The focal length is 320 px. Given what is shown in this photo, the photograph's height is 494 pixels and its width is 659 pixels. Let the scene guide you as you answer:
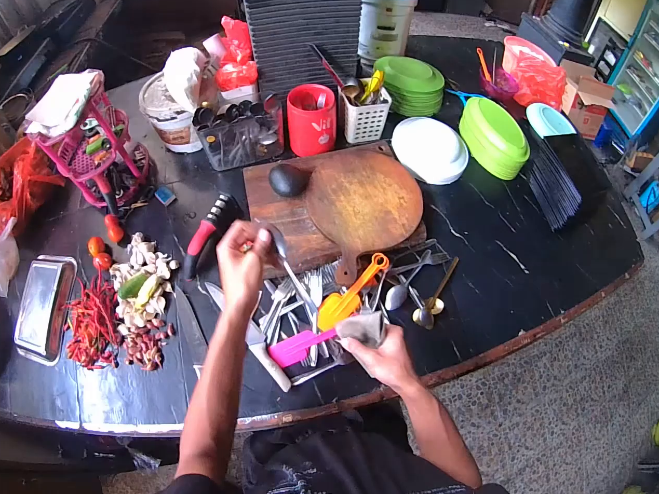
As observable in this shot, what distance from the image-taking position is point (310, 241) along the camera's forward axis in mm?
671

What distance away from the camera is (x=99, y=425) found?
0.483 meters

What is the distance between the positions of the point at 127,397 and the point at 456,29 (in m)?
3.647

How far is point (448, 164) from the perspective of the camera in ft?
2.511

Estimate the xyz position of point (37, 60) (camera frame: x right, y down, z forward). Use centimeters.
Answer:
(-154.9, -101.2, 93.0)

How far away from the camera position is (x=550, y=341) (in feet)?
4.695

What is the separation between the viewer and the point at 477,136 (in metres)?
0.782

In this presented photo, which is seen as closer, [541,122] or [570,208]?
[570,208]

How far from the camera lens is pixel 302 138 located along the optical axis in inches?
29.47

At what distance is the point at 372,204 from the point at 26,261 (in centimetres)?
101.7

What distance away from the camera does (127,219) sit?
700 millimetres

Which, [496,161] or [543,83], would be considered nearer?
[496,161]

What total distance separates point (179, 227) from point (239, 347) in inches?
16.66

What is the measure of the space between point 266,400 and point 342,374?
0.155 metres

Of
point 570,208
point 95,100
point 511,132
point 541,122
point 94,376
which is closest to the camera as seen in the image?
point 95,100

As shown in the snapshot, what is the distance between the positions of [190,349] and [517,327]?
0.732m

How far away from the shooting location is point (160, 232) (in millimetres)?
688

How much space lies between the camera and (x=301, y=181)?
0.698 metres

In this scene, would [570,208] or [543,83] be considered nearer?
[570,208]

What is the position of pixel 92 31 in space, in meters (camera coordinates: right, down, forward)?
(-1.501, -1.409, 1.272)

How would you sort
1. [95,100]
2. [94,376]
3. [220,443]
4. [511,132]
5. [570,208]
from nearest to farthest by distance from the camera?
[220,443] < [95,100] < [94,376] < [570,208] < [511,132]

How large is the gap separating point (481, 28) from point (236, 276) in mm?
3802

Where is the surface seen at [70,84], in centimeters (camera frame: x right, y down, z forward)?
(-56.3, -36.2, 46.0)
